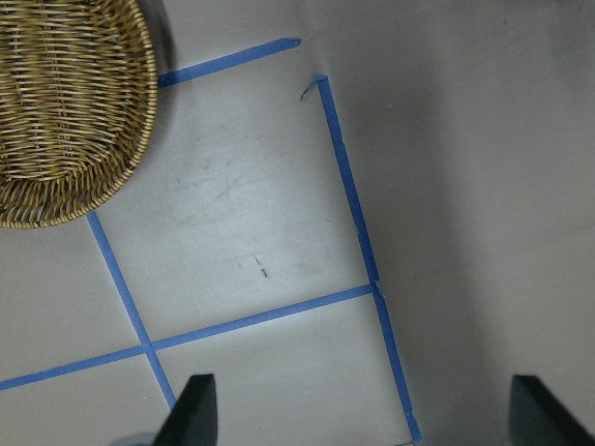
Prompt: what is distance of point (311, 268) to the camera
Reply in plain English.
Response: It's 18.6 inches away.

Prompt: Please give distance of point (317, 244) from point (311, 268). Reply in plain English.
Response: Roughly 1.0 inches.

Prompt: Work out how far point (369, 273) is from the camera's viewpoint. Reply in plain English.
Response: Around 18.6 inches.

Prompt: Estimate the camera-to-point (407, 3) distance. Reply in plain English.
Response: Roughly 15.7 inches from the viewpoint.

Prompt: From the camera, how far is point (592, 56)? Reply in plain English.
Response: It's 16.1 inches away.

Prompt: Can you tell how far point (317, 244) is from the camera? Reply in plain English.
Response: It's 18.3 inches away.

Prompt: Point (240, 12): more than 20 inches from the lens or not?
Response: No.

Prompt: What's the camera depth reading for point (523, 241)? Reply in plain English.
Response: 18.1 inches.

